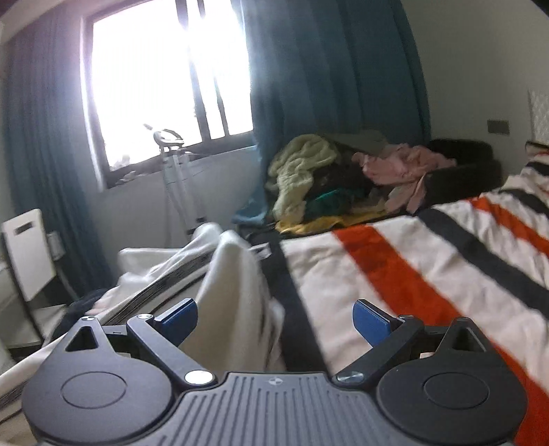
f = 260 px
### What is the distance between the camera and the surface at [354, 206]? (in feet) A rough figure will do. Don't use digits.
Four feet.

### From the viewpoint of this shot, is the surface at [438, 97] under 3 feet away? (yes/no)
No.

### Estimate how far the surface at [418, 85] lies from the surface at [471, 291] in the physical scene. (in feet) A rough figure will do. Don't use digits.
Six feet.

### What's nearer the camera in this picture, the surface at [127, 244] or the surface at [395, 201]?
The surface at [395, 201].

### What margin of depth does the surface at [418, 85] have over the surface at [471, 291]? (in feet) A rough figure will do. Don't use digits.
Four feet.

